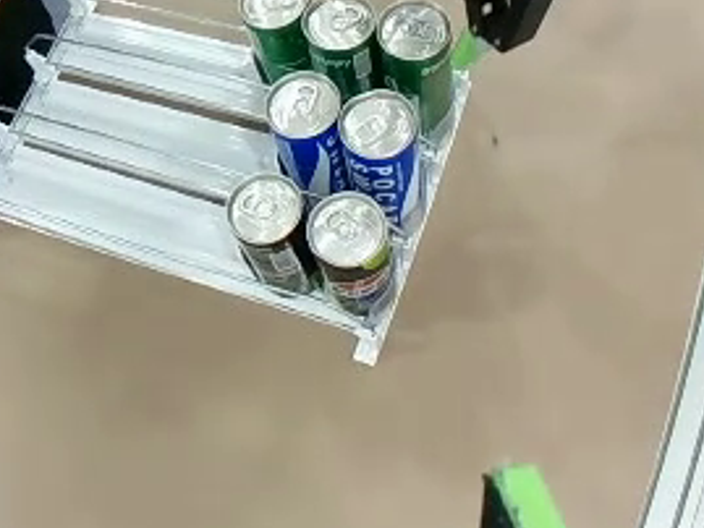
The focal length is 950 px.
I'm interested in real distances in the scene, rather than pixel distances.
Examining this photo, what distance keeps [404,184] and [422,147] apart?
0.346ft

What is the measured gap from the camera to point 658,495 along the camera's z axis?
0.760m

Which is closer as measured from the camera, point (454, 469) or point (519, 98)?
point (454, 469)

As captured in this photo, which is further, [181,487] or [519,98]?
[519,98]

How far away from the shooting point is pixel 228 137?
76.9 centimetres

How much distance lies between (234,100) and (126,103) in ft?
0.314

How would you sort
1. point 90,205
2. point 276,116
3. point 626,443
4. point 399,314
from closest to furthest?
point 276,116
point 626,443
point 399,314
point 90,205

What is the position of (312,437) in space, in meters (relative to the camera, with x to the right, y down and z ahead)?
(-0.027, 0.127, 0.682)

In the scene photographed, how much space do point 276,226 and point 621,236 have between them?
279 mm

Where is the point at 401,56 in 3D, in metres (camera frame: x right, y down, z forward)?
(0.035, -0.139, 0.623)

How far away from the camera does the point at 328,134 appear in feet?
2.037

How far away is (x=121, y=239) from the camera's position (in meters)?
0.745

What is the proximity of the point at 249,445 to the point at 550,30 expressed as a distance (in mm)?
426

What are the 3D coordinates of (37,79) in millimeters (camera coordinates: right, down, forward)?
(-280, -165, 800)

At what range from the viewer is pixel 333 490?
0.667m

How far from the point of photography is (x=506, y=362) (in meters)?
0.689

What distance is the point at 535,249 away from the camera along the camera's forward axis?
0.717 metres

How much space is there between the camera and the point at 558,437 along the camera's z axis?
666 mm

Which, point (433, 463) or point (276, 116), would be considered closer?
point (276, 116)

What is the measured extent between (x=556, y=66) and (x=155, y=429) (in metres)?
0.438

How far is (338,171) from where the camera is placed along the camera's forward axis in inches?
26.09

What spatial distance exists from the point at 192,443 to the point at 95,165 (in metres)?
0.253

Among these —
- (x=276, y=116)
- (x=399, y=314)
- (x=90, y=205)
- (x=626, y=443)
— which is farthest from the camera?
(x=90, y=205)
